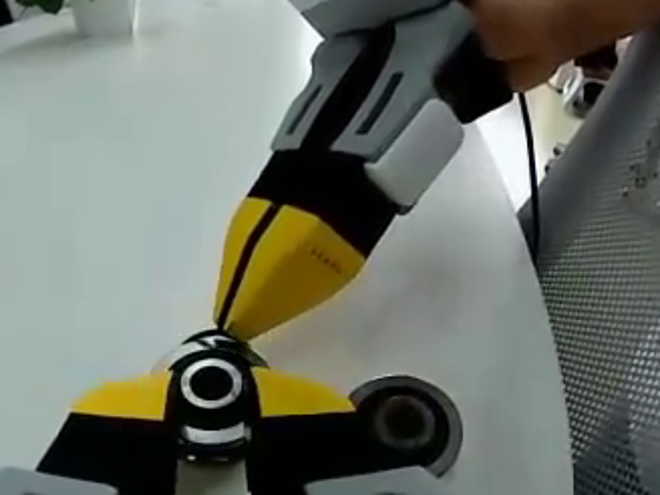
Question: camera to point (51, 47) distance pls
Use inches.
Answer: Point (51, 47) sits about 22 in away.

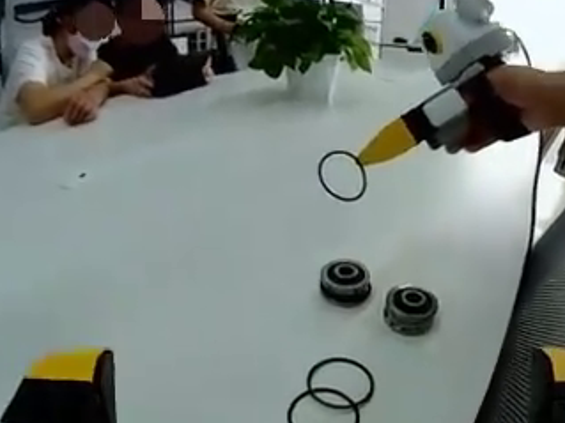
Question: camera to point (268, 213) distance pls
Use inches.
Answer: Point (268, 213) sits about 17 in away.

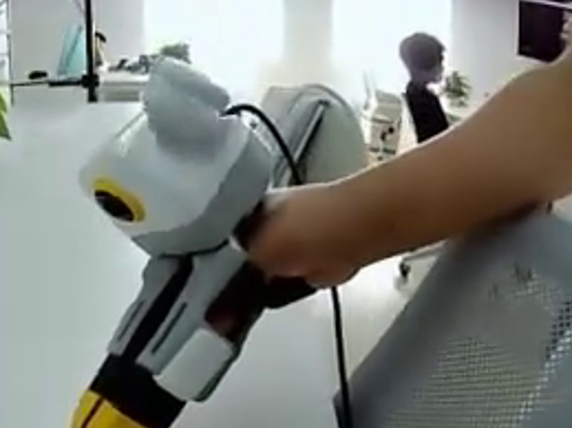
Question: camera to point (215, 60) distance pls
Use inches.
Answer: Point (215, 60) sits about 211 in away.

